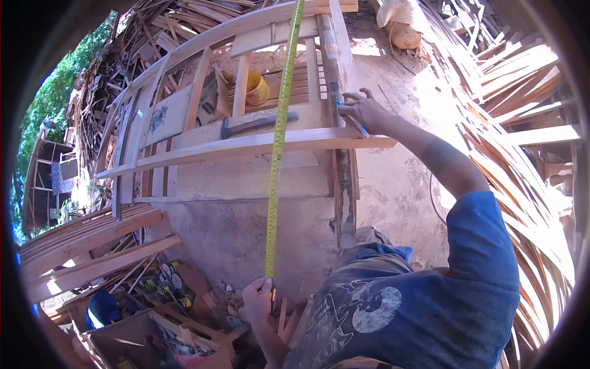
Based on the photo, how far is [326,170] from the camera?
594 millimetres

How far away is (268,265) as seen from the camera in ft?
1.430

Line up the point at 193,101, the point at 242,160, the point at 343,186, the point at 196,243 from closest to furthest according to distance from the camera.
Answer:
1. the point at 343,186
2. the point at 242,160
3. the point at 193,101
4. the point at 196,243

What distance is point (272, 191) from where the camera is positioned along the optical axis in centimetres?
38.6

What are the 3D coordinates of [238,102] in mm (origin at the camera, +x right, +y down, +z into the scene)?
(-268, -383, 727)

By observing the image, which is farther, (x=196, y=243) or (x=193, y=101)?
(x=196, y=243)

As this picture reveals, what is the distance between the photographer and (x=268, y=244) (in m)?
0.417

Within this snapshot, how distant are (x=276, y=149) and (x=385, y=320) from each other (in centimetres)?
33.9

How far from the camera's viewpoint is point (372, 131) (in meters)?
0.379

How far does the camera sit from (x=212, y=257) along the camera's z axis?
1.542 m

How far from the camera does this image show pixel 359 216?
135.8 cm

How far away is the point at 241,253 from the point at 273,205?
4.198ft

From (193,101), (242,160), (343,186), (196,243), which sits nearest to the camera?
(343,186)

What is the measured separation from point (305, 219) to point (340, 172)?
748 millimetres

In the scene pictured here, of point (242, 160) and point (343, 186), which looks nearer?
point (343, 186)

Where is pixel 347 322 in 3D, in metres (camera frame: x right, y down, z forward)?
(0.063, 0.175, 0.200)

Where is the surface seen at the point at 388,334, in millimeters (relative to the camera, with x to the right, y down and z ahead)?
(94, 154, 141)

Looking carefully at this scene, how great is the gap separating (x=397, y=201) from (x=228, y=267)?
1.508 meters

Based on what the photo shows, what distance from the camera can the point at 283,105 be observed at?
1.130ft

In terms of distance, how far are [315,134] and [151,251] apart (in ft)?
8.024

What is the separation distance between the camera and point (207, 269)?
154.1cm

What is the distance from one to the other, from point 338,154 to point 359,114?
0.185m

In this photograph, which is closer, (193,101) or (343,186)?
(343,186)
